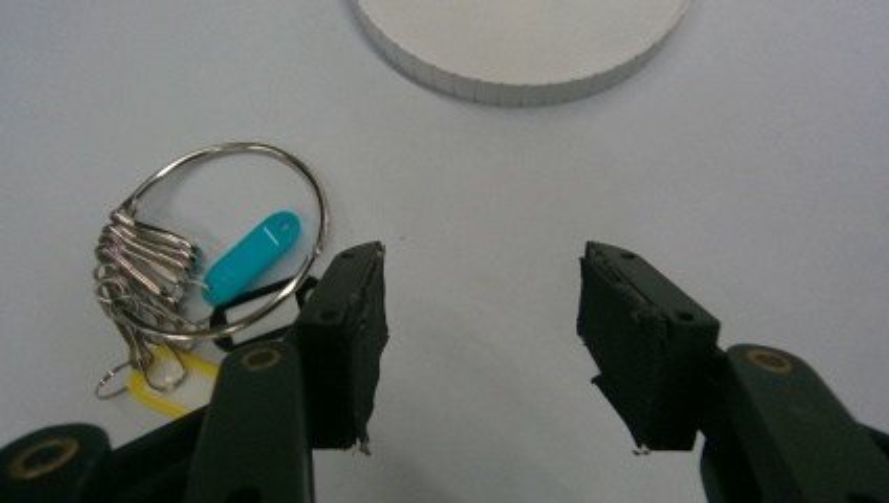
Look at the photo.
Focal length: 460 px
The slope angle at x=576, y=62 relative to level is 1°.
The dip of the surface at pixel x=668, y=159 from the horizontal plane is 0°.
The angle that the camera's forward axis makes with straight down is 15°.
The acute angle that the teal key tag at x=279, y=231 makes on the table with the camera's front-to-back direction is 46°.
